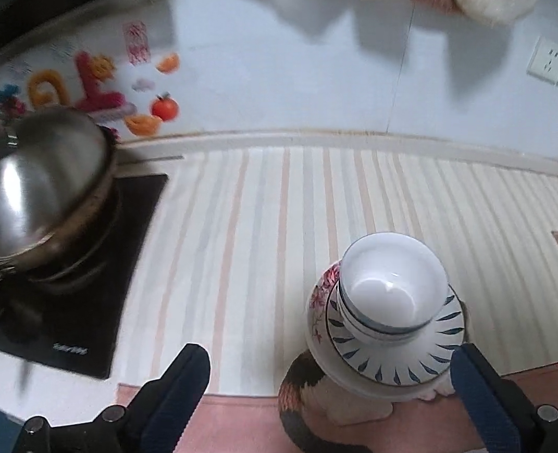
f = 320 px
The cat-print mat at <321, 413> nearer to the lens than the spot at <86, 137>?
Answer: yes
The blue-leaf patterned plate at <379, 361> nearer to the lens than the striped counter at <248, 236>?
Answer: yes
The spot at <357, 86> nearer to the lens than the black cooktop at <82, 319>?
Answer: no
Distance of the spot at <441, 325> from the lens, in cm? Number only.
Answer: 36.1
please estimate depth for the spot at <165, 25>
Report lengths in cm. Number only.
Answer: 44.9
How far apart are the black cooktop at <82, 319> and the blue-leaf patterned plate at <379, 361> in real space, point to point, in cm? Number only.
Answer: 43.4
